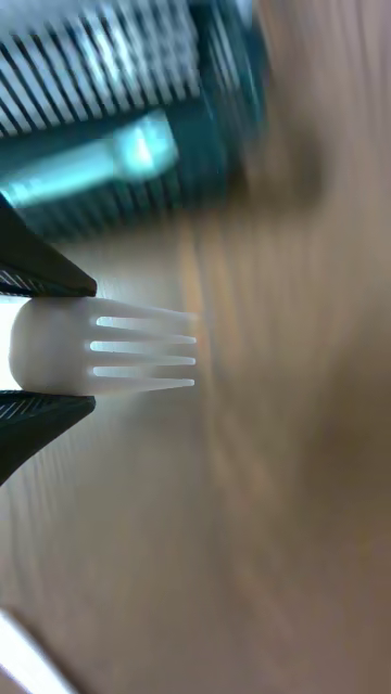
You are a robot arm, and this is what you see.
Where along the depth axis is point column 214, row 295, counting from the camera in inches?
11.4

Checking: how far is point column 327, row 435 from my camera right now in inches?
10.7

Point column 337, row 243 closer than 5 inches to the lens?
no

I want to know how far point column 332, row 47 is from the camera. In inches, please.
12.5

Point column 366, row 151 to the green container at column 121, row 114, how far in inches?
8.4

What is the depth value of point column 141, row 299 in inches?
11.5

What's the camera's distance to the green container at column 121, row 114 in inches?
11.5

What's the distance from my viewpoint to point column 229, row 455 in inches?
10.7

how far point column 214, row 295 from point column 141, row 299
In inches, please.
2.4

